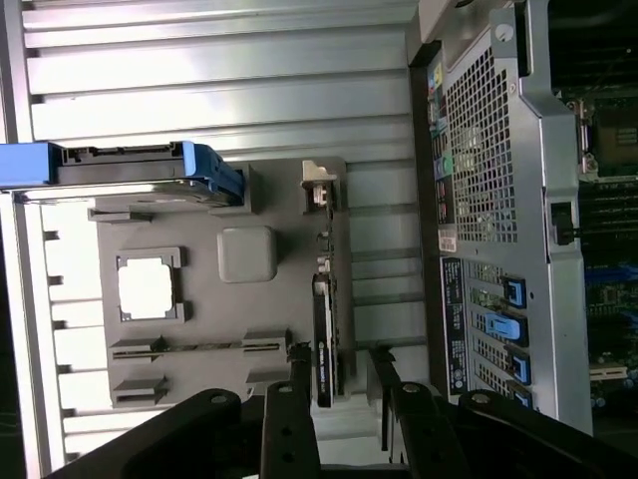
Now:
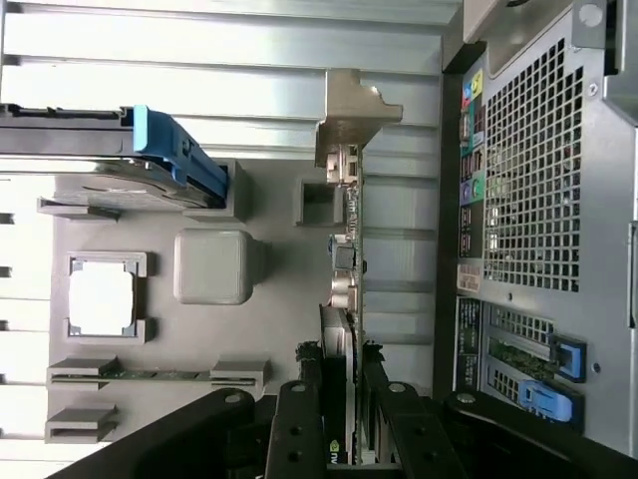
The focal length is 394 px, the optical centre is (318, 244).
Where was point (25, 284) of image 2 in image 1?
[76, 286]
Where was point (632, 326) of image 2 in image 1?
[548, 262]
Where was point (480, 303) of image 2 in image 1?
[460, 261]
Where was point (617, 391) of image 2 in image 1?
[542, 308]
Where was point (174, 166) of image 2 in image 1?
[211, 180]
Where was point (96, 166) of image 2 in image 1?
[153, 187]
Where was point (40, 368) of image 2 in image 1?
[100, 353]
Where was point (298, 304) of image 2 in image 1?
[308, 277]
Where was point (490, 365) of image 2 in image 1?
[472, 311]
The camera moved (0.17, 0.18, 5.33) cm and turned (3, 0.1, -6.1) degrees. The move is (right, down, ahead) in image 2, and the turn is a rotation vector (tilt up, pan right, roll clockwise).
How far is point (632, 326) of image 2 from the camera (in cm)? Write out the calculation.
Same point in image 1: (548, 262)
Lens distortion: small
Corrected for the turn = (548, 262) rotated by (-3, -0.1, 6.1) degrees = (544, 307)
Parallax in x = 544 - 632 = -88 px
Pixels from centre = 544 - 318 = 226 px
Depth = (focal length * move right - pixels from centre * move ahead) / parallax = (394 * 0.17 - 226 * 5.33) / (-88) = (66.98 - 1204.58) / (-88) = -1137.6 / (-88) = 12.9 cm
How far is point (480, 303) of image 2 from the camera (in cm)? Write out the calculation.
Same point in image 1: (460, 261)
Lens distortion: small
Corrected for the turn = (460, 261) rotated by (-3, -0.1, 6.1) degrees = (456, 297)
Parallax in x = 456 - 480 = -24 px
Pixels from centre = 456 - 318 = 138 px
Depth = (focal length * move right - pixels from centre * move ahead) / parallax = (394 * 0.17 - 138 * 5.33) / (-24) = (66.98 - 735.54) / (-24) = -668.56 / (-24) = 27.9 cm
